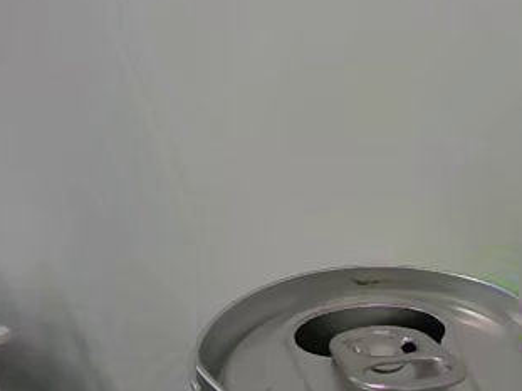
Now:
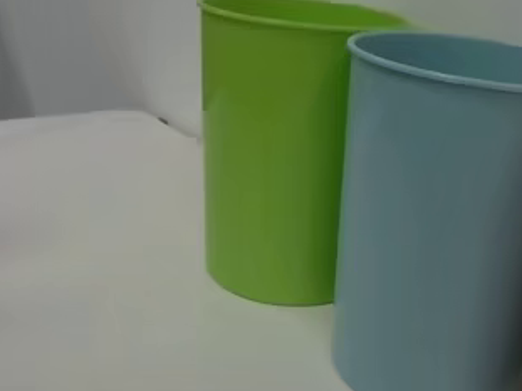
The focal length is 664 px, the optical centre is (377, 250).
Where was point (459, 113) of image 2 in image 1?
out of view
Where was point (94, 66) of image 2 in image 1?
[190, 386]
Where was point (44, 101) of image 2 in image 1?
out of view
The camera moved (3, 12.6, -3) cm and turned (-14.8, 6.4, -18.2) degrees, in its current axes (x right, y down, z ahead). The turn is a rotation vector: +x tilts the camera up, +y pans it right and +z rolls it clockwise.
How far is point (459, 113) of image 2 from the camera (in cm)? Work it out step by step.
Match in image 1: out of view, so can't triangulate
Depth ~ 33.7 cm
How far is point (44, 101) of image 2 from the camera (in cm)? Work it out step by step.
Match in image 1: out of view, so can't triangulate
Depth ~ 128.8 cm
